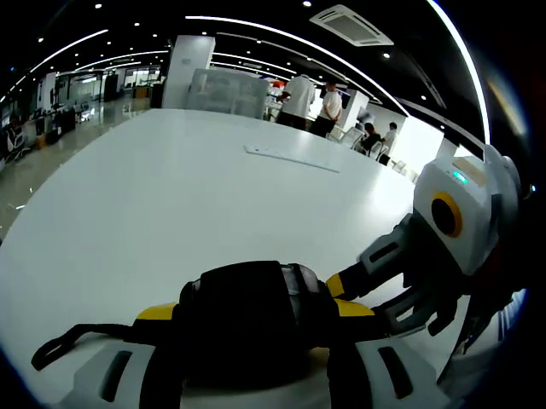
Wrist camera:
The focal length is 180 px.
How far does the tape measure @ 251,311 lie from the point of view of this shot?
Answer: approximately 6.2 cm
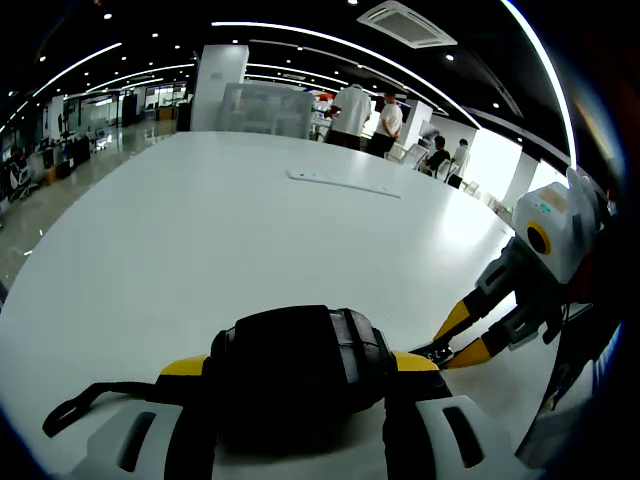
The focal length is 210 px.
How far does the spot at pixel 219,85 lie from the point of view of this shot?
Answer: approximately 314.5 cm
